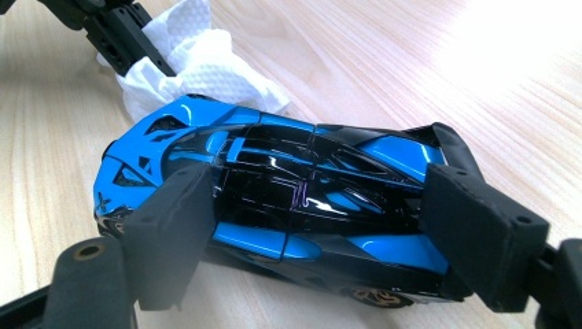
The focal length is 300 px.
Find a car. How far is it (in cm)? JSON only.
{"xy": [317, 183], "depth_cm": 10.2}
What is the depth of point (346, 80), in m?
0.19
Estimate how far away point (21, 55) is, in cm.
19.7
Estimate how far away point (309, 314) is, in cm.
10.8
